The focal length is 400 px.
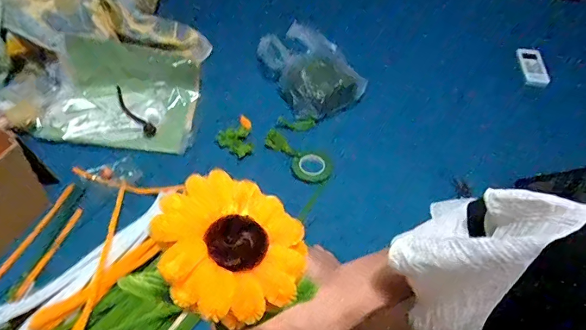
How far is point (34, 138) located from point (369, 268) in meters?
0.650

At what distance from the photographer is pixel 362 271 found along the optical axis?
1.177 feet

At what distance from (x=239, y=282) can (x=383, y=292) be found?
21.7cm

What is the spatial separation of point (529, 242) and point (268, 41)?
700mm

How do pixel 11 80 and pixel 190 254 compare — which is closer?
pixel 190 254

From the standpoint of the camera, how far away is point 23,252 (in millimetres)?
575

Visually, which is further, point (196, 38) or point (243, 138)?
point (196, 38)

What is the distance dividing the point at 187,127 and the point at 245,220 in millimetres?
645

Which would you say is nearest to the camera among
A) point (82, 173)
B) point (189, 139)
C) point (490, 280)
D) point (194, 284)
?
point (194, 284)

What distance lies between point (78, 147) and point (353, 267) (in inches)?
23.06

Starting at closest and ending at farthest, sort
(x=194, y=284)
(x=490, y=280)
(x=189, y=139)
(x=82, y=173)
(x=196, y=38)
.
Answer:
1. (x=194, y=284)
2. (x=490, y=280)
3. (x=82, y=173)
4. (x=189, y=139)
5. (x=196, y=38)

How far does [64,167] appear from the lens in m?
0.683

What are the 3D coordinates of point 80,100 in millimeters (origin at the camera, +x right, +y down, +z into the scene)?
(-430, -129, 780)

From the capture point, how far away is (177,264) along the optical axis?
0.509 feet

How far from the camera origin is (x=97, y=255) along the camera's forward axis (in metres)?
0.573

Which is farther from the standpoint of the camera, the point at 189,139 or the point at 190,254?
the point at 189,139

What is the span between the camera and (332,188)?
724mm

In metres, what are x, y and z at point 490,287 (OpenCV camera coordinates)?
(0.130, 0.080, 0.268)

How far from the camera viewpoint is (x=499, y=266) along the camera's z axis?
0.851ft

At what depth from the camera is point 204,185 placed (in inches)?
7.08

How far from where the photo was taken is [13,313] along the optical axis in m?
0.496

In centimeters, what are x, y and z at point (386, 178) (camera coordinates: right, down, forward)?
(15.4, 2.2, 66.2)

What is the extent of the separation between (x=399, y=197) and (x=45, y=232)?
0.572m
